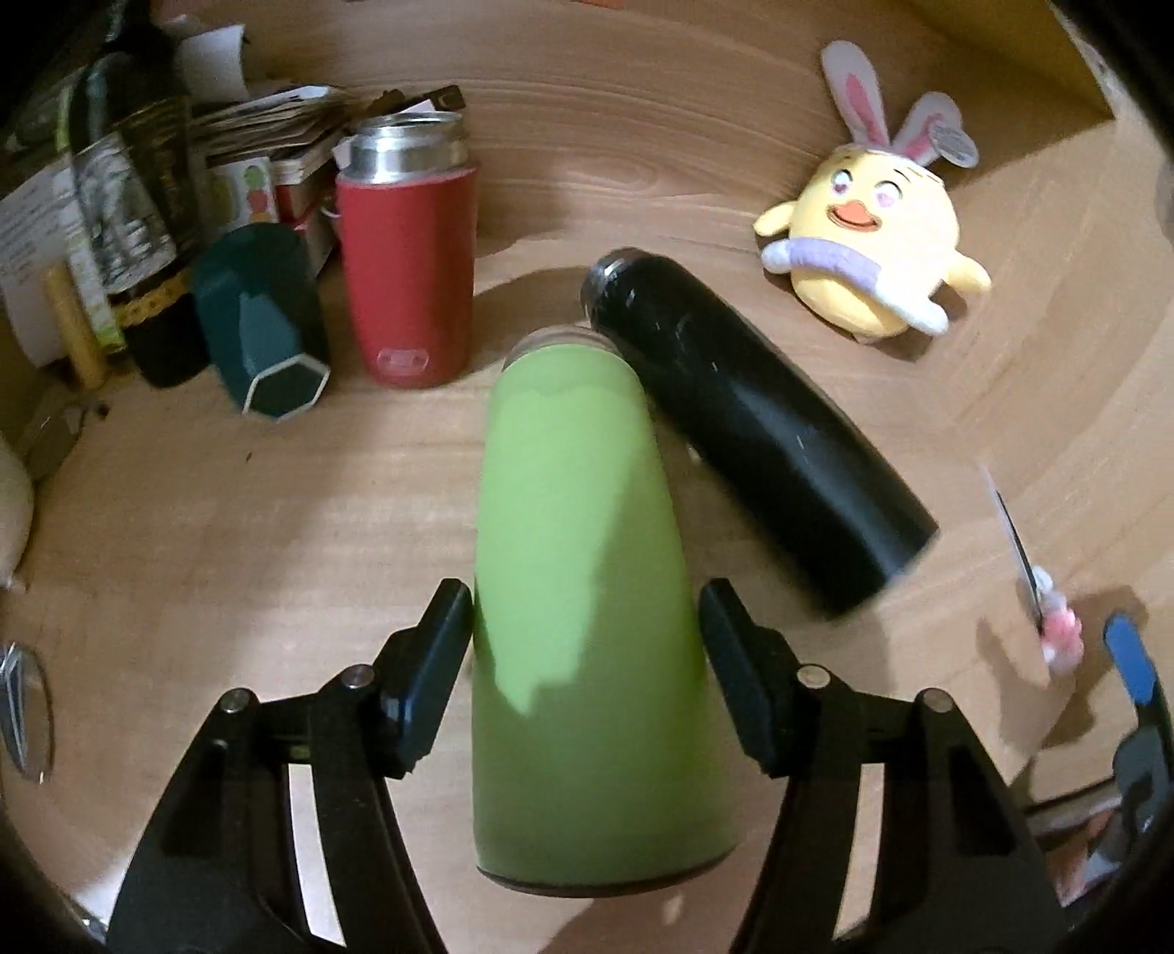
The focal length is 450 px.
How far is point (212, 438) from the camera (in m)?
0.170
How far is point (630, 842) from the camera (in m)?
0.067
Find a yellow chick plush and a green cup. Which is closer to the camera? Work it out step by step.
Yellow chick plush: at (870, 246), depth ≈ 26.4 cm
Green cup: at (596, 753), depth ≈ 8.0 cm
Depths: 8.0 < 26.4
Closer to the camera: green cup
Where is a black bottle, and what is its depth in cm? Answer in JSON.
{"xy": [789, 452], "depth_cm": 16.2}
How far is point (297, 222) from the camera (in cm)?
20.6
